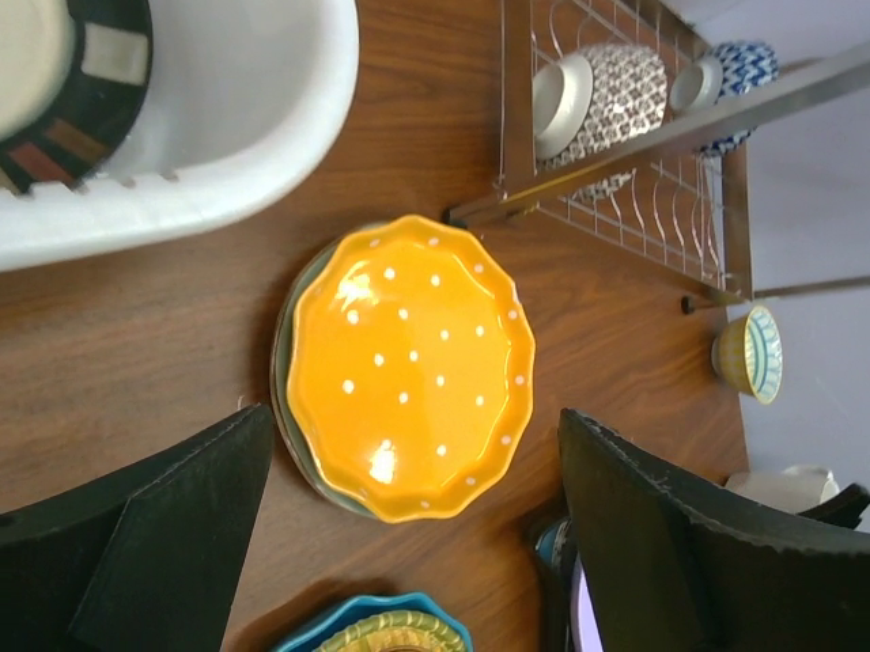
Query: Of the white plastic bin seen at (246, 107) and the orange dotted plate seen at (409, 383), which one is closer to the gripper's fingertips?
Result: white plastic bin
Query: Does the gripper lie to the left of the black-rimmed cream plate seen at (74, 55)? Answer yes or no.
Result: No
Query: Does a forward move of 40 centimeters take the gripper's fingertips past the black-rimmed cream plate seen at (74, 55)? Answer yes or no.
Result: Yes
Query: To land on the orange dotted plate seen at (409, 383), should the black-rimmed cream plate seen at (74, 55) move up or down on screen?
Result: down
